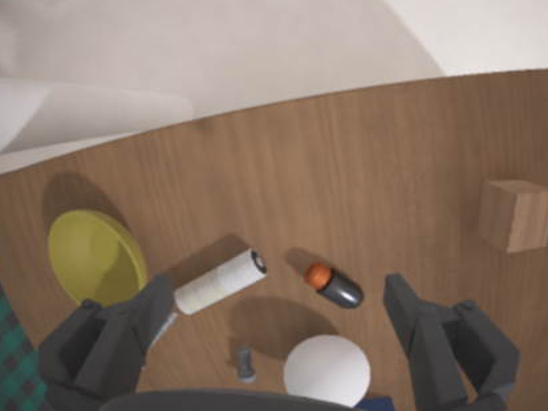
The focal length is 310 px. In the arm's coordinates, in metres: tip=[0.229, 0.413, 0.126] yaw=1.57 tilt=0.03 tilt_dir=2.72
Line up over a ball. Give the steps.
Ball: at (328, 370)
Where the gripper would land: (282, 214)
Offset right in the picture ≈ 0.027 m
Offset up in the picture ≈ -0.095 m
Picture right, in the arm's axes = (cos(yaw), sin(yaw)) = (cos(1.57), sin(1.57)) = (0.001, 1.000)
Picture up, in the arm's axes = (-sin(yaw), cos(yaw)) = (-1.000, 0.001)
Move = offset right · picture right + offset up · picture up = 0.027 · (0.001, 1.000) + (-0.095) · (-1.000, 0.001) = (0.095, 0.027) m
New position = tip + move = (0.229, 0.413) + (0.095, 0.027) = (0.324, 0.440) m
Length of the move = √(0.095² + 0.027²) = 0.099 m
Lined up before moving (within 0.02 m)? 0.099 ≥ 0.02, so no
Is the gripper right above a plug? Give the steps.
Plug: at (335, 285)
Where the gripper would land: (282, 214)
Offset right in the picture ≈ 0.033 m
Offset up in the picture ≈ -0.044 m
Picture right, in the arm's axes = (cos(yaw), sin(yaw)) = (cos(1.57), sin(1.57)) = (0.001, 1.000)
Picture up, in the arm's axes = (-sin(yaw), cos(yaw)) = (-1.000, 0.001)
Move = offset right · picture right + offset up · picture up = 0.033 · (0.001, 1.000) + (-0.044) · (-1.000, 0.001) = (0.044, 0.033) m
New position = tip + move = (0.229, 0.413) + (0.044, 0.033) = (0.273, 0.446) m
Length of the move = √(0.044² + 0.033²) = 0.055 m
Lined up (within 0.02 m)? 0.055 ≥ 0.02, so no
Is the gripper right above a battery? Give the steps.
Battery: at (220, 281)
Where the gripper would land: (282, 214)
Offset right in the picture ≈ -0.043 m
Offset up in the picture ≈ -0.041 m
Picture right, in the arm's axes = (cos(yaw), sin(yaw)) = (cos(1.57), sin(1.57)) = (0.001, 1.000)
Picture up, in the arm's axes = (-sin(yaw), cos(yaw)) = (-1.000, 0.001)
Move = offset right · picture right + offset up · picture up = -0.043 · (0.001, 1.000) + (-0.041) · (-1.000, 0.001) = (0.041, -0.043) m
New position = tip + move = (0.229, 0.413) + (0.041, -0.043) = (0.270, 0.370) m
Length of the move = √(0.041² + (-0.043)²) = 0.059 m
Lined up (within 0.02 m)? 0.059 ≥ 0.02, so no
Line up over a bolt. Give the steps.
Bolt: at (246, 366)
Where the gripper would land: (282, 214)
Offset right in the picture ≈ -0.036 m
Offset up in the picture ≈ -0.132 m
Picture right, in the arm's axes = (cos(yaw), sin(yaw)) = (cos(1.57), sin(1.57)) = (0.001, 1.000)
Picture up, in the arm's axes = (-sin(yaw), cos(yaw)) = (-1.000, 0.001)
Move = offset right · picture right + offset up · picture up = -0.036 · (0.001, 1.000) + (-0.132) · (-1.000, 0.001) = (0.132, -0.036) m
New position = tip + move = (0.229, 0.413) + (0.132, -0.036) = (0.361, 0.377) m
Length of the move = √(0.132² + (-0.036)²) = 0.137 m
Lined up before moving (within 0.02 m)? 0.137 ≥ 0.02, so no
